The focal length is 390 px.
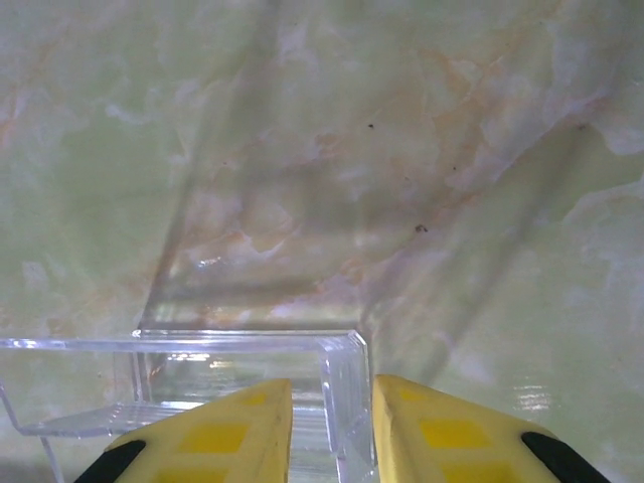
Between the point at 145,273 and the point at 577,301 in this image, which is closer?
the point at 577,301

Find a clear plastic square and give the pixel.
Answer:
(242, 352)

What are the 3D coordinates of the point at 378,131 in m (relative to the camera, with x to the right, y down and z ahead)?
(0.020, -0.040, 0.143)

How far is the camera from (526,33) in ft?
0.423

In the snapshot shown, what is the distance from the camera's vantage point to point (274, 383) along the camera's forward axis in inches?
3.36

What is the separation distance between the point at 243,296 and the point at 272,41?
0.100 metres

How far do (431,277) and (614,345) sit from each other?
0.220ft

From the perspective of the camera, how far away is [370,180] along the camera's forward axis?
14.6 cm

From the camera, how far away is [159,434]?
2.58 inches

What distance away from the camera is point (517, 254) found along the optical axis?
138mm

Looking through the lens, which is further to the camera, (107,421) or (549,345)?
(107,421)

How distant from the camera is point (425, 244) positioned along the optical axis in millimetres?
145

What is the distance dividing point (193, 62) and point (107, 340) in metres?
0.129

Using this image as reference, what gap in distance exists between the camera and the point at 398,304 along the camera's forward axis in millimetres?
149

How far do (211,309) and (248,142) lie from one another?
0.071 m

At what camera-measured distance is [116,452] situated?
61mm

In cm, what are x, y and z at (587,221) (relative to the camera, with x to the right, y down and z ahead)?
(9.0, -0.7, 13.2)

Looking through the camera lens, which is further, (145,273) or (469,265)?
(145,273)
